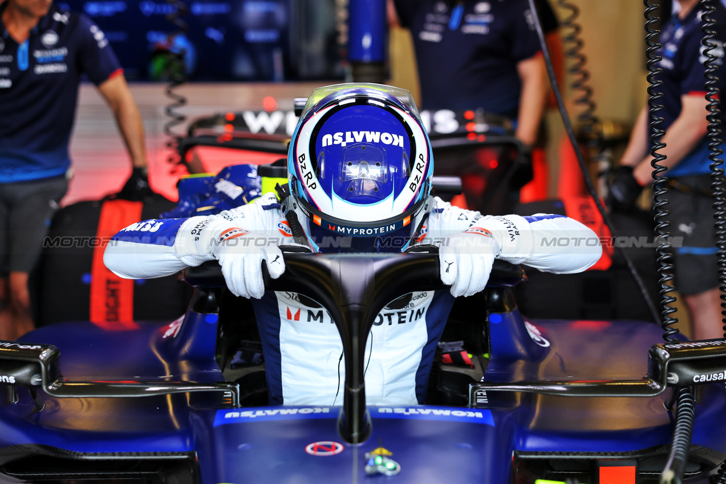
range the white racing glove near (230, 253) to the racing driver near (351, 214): 0.27m
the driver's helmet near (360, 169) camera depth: 1.94m
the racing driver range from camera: 1.94m
